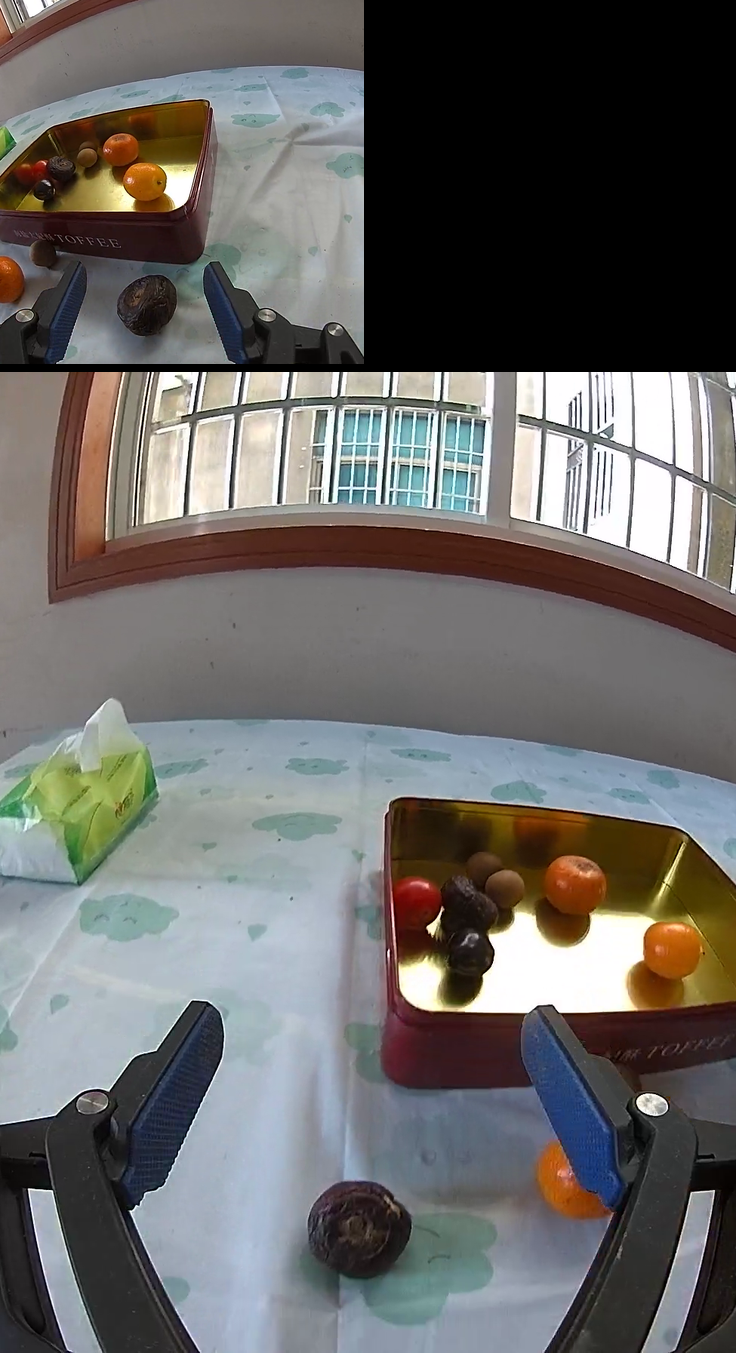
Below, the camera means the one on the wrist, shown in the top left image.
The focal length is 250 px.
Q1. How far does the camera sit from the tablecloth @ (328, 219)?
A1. 17 centimetres

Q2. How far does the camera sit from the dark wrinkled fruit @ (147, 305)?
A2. 12 centimetres

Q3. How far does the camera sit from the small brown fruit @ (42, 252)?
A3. 18 centimetres

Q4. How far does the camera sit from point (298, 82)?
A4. 41 centimetres

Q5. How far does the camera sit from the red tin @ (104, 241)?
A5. 17 centimetres

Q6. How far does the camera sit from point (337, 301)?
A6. 12 centimetres

